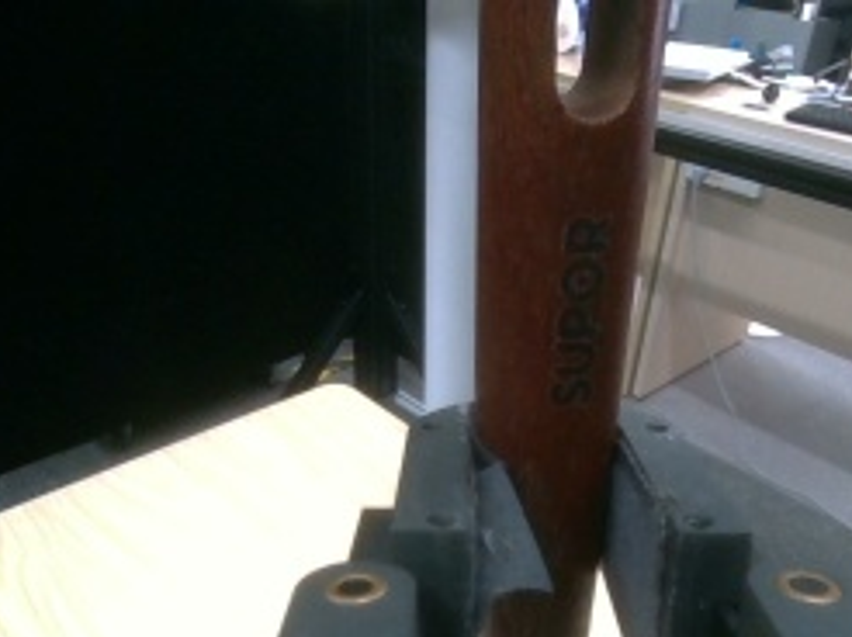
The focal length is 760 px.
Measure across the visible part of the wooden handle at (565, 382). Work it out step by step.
Physical size: about 1.6 cm
Edges: (475, 378), (617, 385)
Size in the image = sqrt((617 - 475)^2 + (385 - 378)^2) = 142 px
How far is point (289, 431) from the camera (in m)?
0.710
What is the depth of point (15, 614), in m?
0.515
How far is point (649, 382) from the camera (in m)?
2.074
